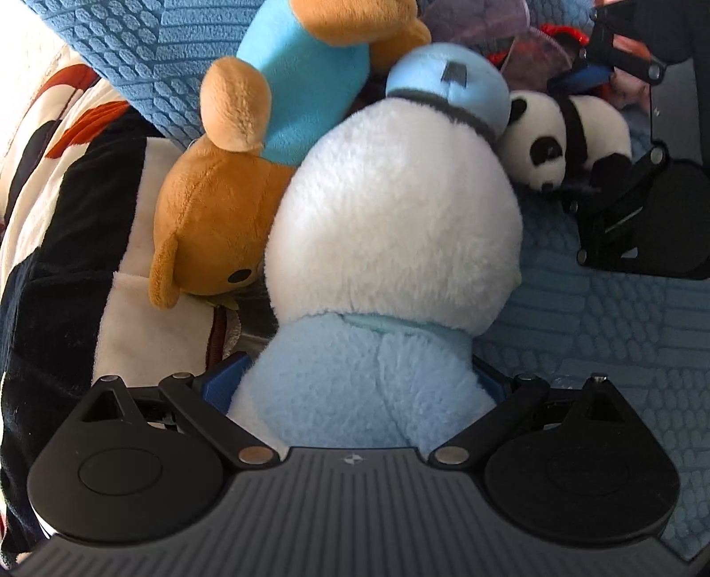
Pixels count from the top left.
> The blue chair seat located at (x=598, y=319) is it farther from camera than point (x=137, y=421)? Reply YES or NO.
YES
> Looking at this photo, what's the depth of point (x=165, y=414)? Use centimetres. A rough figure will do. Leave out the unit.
9
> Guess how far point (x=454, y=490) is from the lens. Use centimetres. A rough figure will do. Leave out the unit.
5
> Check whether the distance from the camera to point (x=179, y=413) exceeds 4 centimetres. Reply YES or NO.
YES
